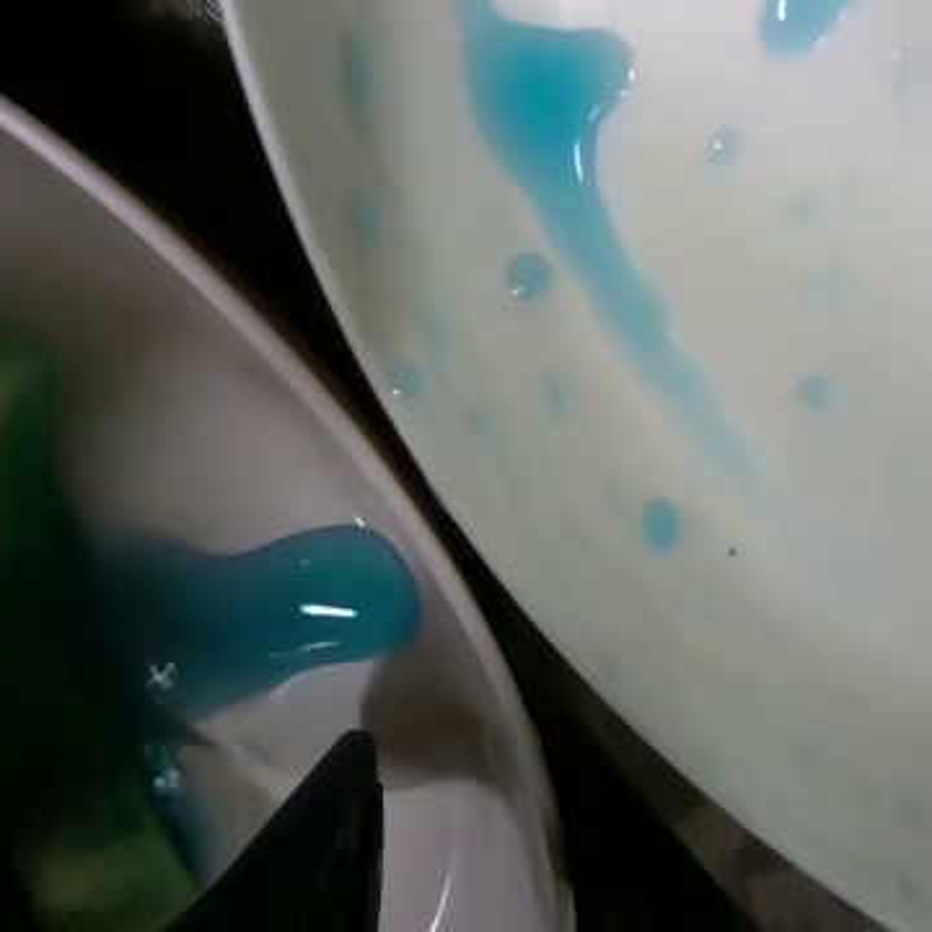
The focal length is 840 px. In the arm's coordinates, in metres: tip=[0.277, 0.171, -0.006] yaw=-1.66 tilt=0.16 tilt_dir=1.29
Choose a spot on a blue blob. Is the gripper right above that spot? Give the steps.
Blue blob: at (283, 601)
Going straight down, the gripper lands at: (471, 753)
Error right in the image: about -0.023 m
Error up in the image: about 0.016 m
Image right, in the arm's axes = (cos(yaw), sin(yaw)) = (cos(-1.66), sin(-1.66)) = (-0.089, -0.996)
Image up, in the arm's axes = (-sin(yaw), cos(yaw)) = (0.996, -0.089)
Move = error right * image right + error up * image up = -0.023 * (-0.089, -0.996) + 0.016 * (0.996, -0.089) = (0.018, 0.021) m
New position = tip + move = (0.277, 0.171) + (0.018, 0.021) = (0.295, 0.192) m
Distance to move = sqrt(0.018^2 + 0.021^2) = 0.028 m
Lined up (within 0.02 m)? 0.028 >= 0.02, so no
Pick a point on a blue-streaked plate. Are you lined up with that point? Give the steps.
Blue-streaked plate: at (891, 389)
Going straight down, the gripper lands at: (471, 753)
Error right in the image: about 0.039 m
Error up in the image: about 0.045 m
Image right, in the arm's axes = (cos(yaw), sin(yaw)) = (cos(-1.66), sin(-1.66)) = (-0.089, -0.996)
Image up, in the arm's axes = (-sin(yaw), cos(yaw)) = (0.996, -0.089)
Move = error right * image right + error up * image up = 0.039 * (-0.089, -0.996) + 0.045 * (0.996, -0.089) = (0.041, -0.043) m
New position = tip + move = (0.277, 0.171) + (0.041, -0.043) = (0.318, 0.128) m
Distance to move = sqrt(0.041^2 + (-0.043)^2) = 0.059 m
Lined up (within 0.02 m)? 0.059 >= 0.02, so no
